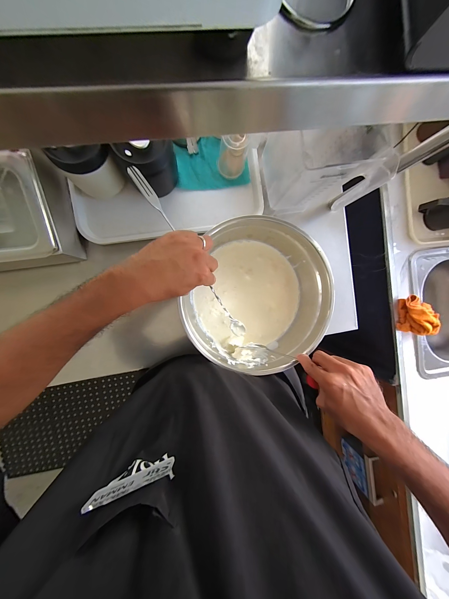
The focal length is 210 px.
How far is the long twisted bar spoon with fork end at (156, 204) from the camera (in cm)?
33.3
